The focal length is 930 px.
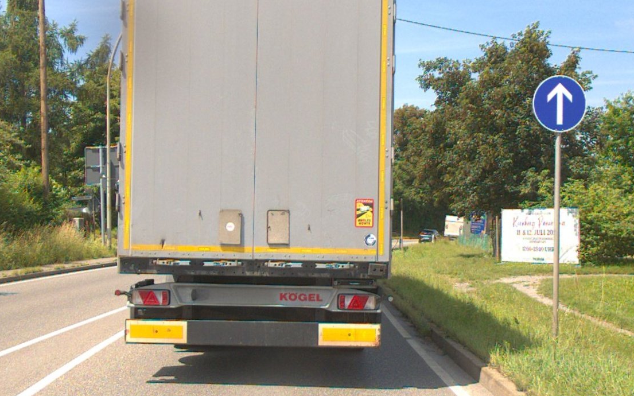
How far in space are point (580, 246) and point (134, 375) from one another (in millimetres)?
23692

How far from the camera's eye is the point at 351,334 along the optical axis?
8.56 m

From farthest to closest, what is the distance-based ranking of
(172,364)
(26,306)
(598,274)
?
(598,274)
(26,306)
(172,364)

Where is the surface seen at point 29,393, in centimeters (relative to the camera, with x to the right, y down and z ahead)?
(-252, 163, 803)

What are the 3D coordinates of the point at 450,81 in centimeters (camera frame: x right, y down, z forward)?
(634, -526, 4431)

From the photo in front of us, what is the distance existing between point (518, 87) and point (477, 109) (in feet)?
5.74

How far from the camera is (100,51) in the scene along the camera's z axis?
42.5 m

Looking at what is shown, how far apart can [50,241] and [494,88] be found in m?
18.0

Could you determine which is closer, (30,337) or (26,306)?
(30,337)

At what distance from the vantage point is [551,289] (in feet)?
75.1

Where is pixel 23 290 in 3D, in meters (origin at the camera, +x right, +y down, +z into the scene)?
(-6.18, 1.85, 19.29)

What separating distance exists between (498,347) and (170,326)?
329cm

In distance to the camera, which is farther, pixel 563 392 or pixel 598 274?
pixel 598 274

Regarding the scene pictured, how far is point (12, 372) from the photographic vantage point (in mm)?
9076

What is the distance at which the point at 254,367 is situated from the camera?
9.71m

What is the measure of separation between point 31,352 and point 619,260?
23.8 m

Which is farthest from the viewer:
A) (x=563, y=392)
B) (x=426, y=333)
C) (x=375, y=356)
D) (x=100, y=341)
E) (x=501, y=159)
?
(x=501, y=159)

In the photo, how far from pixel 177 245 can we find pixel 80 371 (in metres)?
1.86

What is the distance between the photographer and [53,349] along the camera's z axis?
10799mm

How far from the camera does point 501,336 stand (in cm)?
1078

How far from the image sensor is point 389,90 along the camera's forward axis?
8528 mm

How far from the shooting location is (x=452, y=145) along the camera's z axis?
4402 centimetres

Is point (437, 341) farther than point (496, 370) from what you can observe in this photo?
Yes
